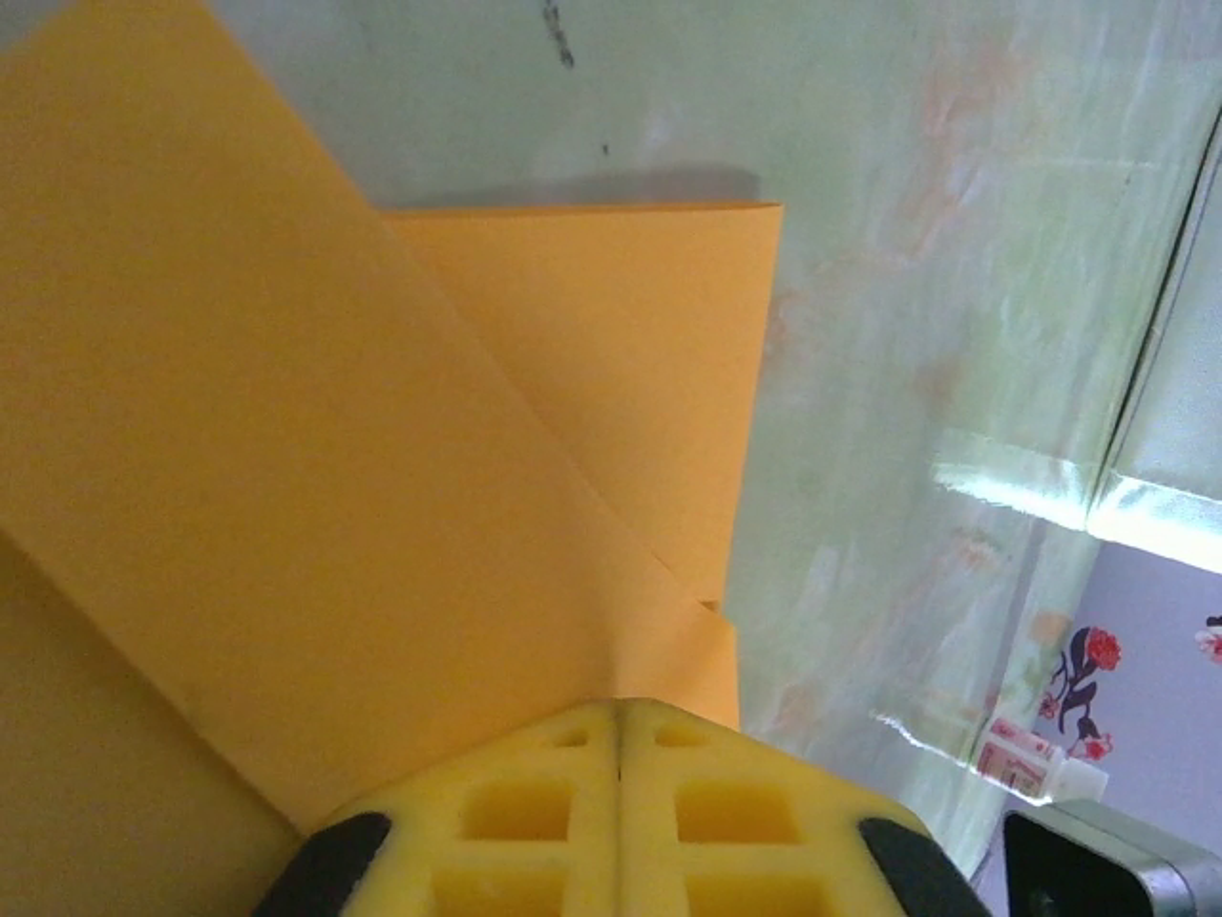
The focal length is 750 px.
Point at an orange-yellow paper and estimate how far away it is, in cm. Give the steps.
Position in the image: (277, 472)
Edges: (93, 623), (457, 314)
Size in the image = √((457 - 93)² + (623 - 314)²) = 477 px
Physical size ≈ 3.3 cm
Distance = focal length · physical size / size in the image = 750 · 3.3 / 477 = 5.2 cm
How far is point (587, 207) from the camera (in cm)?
6.7
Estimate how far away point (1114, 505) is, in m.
0.41
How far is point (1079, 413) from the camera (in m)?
0.30
